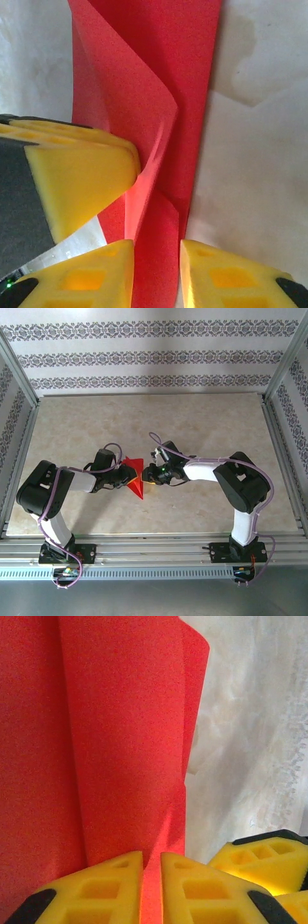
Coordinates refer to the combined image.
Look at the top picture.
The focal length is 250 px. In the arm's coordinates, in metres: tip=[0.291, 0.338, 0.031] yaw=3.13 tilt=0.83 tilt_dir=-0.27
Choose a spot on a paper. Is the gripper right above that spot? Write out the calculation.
Paper: at (143, 83)
Going straight down, the gripper lands at: (189, 233)
Error right in the picture ~ -0.022 m
Error up in the picture ~ 0.061 m
Picture right, in the arm's axes = (cos(yaw), sin(yaw)) = (cos(3.13), sin(3.13)) = (-1.000, 0.012)
Picture up, in the arm's axes = (-sin(yaw), cos(yaw)) = (-0.012, -1.000)
Move = error right * picture right + error up * picture up = -0.022 * (-1.000, 0.012) + 0.061 * (-0.012, -1.000) = (0.021, -0.061) m
Target = tip + move = (0.291, 0.338) + (0.021, -0.061) = (0.312, 0.277) m
Distance to move = sqrt(0.021**2 + (-0.061)**2) = 0.065 m
Lined up (within 0.02 m)? 0.065 >= 0.02, so no
